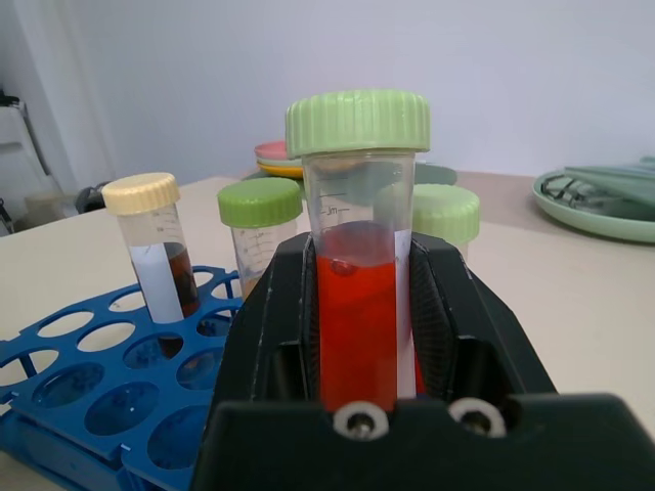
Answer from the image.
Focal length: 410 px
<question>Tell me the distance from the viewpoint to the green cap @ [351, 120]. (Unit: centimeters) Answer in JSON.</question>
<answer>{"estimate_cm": 7.4}</answer>
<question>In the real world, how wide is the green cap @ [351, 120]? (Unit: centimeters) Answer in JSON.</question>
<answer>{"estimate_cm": 1.1}</answer>
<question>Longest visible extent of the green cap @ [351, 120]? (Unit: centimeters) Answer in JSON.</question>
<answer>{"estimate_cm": 2.9}</answer>
